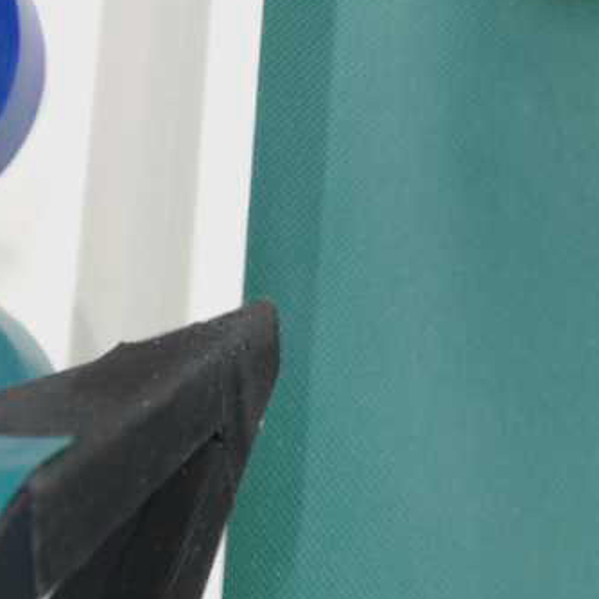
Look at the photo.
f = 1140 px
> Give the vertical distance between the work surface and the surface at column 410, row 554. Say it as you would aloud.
Zero millimetres
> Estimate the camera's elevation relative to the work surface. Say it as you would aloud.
Two hundred fifty millimetres
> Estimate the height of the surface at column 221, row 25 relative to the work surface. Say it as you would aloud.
Forty-one millimetres
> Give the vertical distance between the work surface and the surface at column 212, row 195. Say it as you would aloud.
Forty-one millimetres
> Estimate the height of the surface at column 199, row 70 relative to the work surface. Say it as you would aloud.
Thirty-eight millimetres
